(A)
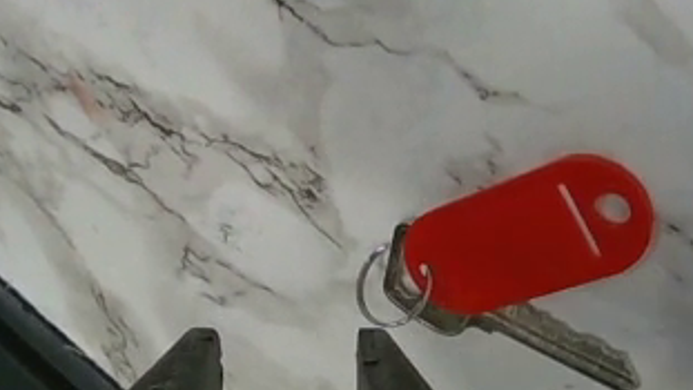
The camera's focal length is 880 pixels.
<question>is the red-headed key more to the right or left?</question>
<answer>Right</answer>
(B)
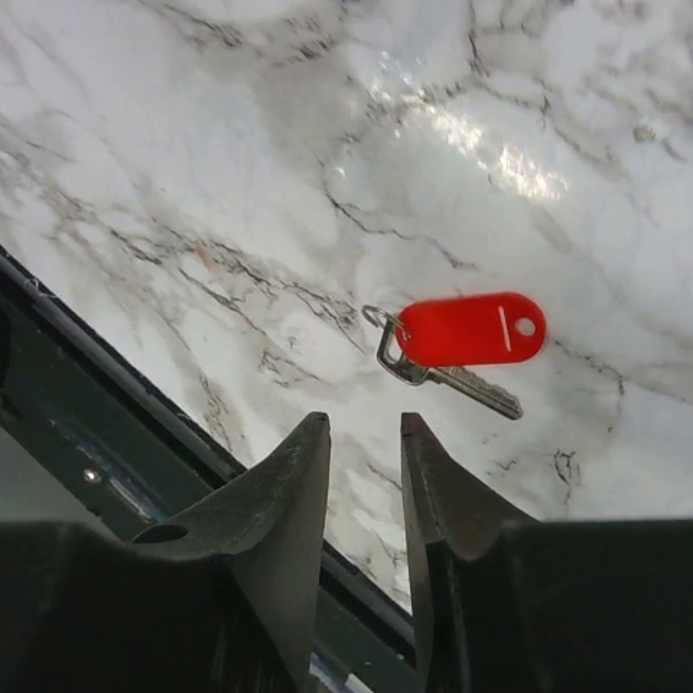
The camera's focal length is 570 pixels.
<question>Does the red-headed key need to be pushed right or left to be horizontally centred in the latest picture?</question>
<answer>Left</answer>
